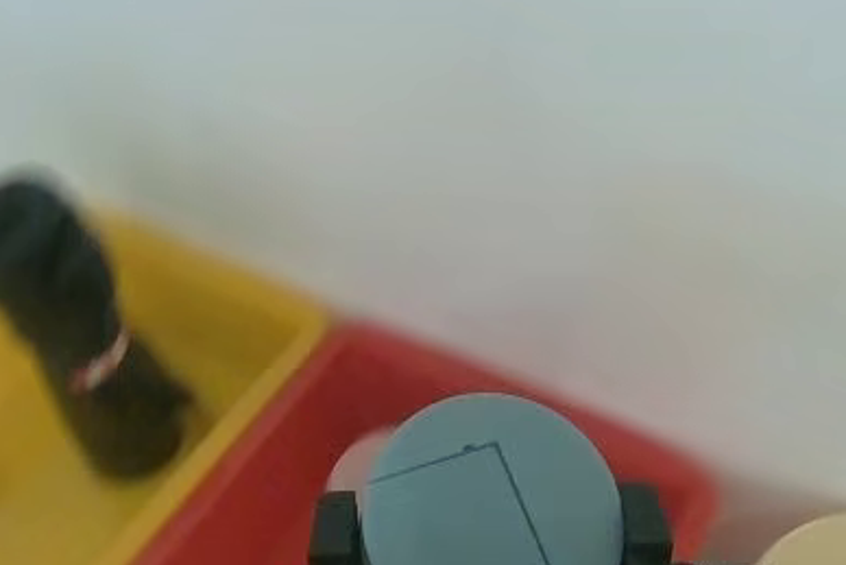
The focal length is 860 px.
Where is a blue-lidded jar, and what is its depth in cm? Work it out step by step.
Position in the image: (474, 544)
Edge pixels: (364, 543), (622, 520)
Span in pixels = √((622 − 364)² + (543 − 520)²) = 259 px
Actual span ≈ 5.0 cm
Depth = focal length × actual span ÷ span in pixels = 860 × 5.0 ÷ 259 = 16.6 cm
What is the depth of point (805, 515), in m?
0.33
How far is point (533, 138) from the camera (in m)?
0.27
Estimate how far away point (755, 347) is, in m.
0.28
